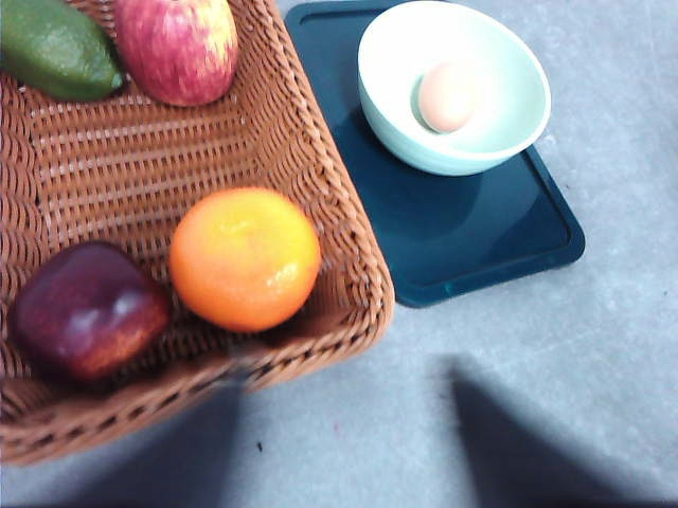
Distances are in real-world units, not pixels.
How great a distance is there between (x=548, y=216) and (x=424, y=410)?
0.18 meters

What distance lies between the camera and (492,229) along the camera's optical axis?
0.35 m

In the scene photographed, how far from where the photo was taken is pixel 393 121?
0.984 feet

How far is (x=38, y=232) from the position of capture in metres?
0.27

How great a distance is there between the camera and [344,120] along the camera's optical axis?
1.197ft

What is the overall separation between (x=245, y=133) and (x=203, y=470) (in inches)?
10.40

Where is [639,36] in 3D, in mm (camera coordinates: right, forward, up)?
(296, 499, 225)

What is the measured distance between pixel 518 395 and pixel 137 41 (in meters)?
0.31

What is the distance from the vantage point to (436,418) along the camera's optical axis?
0.947 ft

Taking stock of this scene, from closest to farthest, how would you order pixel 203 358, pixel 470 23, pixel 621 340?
pixel 203 358, pixel 621 340, pixel 470 23

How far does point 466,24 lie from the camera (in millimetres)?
366

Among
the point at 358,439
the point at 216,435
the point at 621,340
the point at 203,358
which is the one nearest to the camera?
the point at 216,435

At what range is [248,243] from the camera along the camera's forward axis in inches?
9.03

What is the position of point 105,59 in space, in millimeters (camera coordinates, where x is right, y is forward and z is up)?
(-146, 285, 114)

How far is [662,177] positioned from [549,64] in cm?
14.3

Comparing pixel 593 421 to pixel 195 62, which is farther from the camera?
pixel 593 421

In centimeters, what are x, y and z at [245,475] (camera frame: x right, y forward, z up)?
(-5.6, 25.4, -11.7)

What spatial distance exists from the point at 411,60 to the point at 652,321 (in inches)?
10.45

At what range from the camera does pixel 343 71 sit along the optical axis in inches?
15.18

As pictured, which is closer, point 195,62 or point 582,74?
point 195,62

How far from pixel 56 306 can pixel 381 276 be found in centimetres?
14.5

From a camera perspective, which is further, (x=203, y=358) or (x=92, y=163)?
(x=92, y=163)

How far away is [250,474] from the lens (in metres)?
0.25
